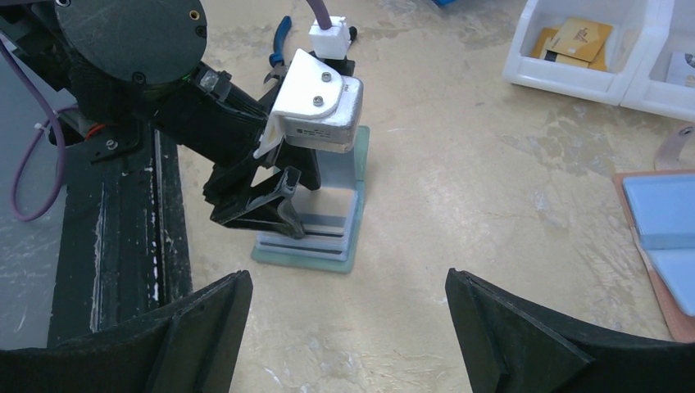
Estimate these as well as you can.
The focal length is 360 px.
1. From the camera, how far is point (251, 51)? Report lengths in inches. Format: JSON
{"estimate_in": 21.3}
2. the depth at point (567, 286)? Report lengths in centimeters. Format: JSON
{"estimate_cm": 30.9}
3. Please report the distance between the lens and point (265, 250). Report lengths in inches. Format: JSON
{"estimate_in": 14.1}
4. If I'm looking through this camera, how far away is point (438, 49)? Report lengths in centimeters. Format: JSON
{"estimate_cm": 48.1}
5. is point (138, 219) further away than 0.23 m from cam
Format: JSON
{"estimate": true}
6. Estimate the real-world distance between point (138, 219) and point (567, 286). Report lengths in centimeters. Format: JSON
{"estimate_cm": 45.2}
